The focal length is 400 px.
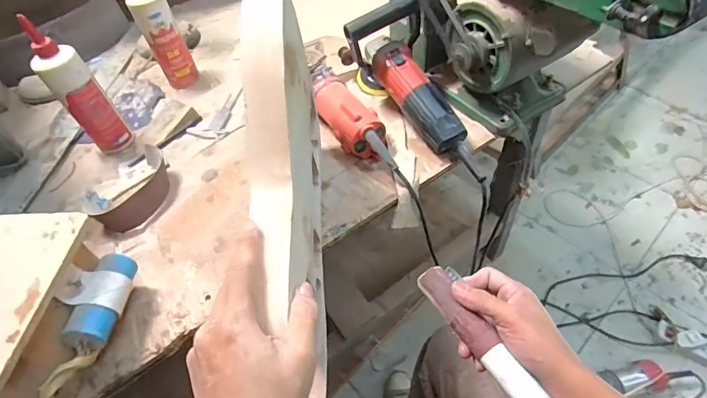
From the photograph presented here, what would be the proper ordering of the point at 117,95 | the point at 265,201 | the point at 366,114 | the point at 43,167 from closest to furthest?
the point at 265,201
the point at 366,114
the point at 43,167
the point at 117,95

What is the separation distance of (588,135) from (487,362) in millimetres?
1427

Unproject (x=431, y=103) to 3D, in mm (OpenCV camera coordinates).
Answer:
(117, -145, 613)

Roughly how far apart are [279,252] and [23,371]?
0.319 m

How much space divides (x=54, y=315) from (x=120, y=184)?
0.292 metres

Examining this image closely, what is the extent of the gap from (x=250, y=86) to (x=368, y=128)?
0.263 m

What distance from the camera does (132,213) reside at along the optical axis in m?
0.618

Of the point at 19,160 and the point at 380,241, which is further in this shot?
the point at 380,241

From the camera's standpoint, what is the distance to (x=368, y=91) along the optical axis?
74.9 cm

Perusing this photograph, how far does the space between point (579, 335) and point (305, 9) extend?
1.123 metres

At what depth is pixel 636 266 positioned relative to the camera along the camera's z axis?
1.236m

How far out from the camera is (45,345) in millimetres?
428

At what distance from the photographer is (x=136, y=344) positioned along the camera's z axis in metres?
0.496

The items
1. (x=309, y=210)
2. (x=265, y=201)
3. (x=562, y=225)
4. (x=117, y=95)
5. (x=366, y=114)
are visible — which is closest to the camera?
(x=265, y=201)

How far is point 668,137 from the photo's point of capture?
153.7 cm

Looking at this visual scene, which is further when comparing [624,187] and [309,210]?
[624,187]

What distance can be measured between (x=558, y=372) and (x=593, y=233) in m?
1.109

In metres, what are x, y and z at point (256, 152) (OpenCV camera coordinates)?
(-0.086, -0.041, 0.356)

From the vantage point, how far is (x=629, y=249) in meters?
1.254

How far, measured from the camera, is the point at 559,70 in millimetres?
783

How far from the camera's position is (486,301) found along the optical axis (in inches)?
16.31

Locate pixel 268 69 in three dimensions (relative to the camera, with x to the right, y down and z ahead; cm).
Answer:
(-7.5, -11.4, 35.3)

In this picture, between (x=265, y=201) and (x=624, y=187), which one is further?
(x=624, y=187)
